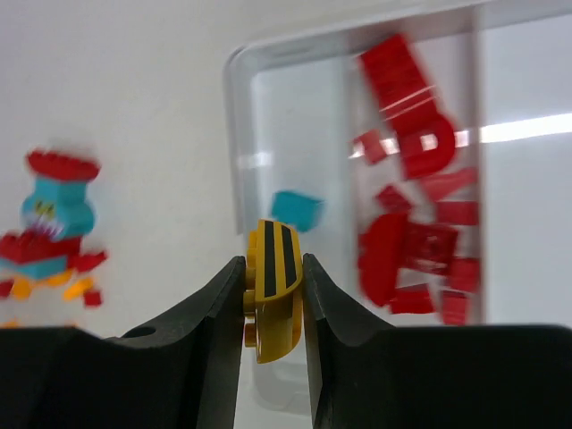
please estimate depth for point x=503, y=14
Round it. 8in
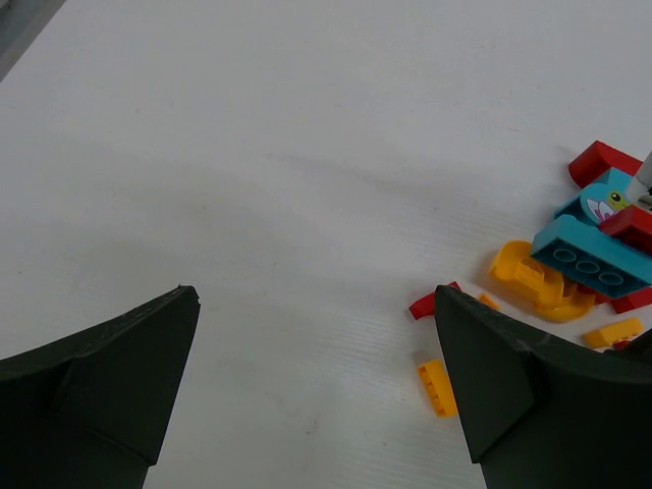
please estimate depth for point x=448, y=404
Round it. 9in
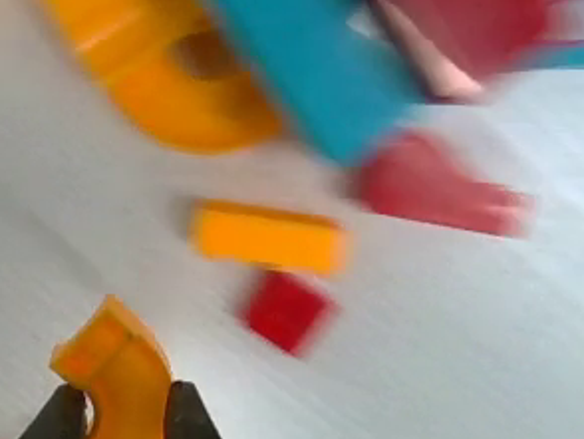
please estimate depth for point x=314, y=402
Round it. 8in
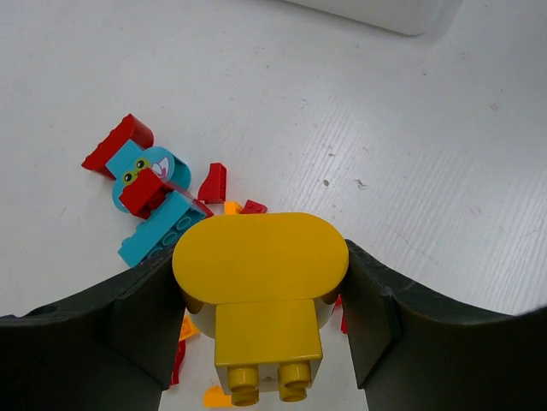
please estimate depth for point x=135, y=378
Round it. 4in
